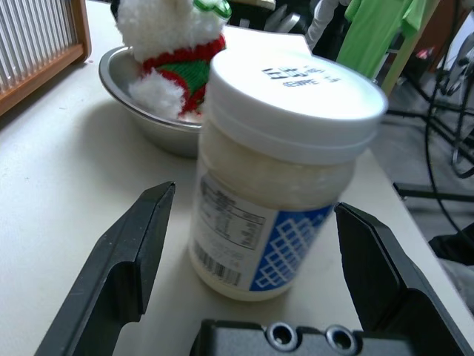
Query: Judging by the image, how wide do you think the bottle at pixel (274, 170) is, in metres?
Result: 0.053m
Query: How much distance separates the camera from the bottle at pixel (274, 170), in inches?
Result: 3.6in
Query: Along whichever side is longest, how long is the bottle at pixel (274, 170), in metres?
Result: 0.111m
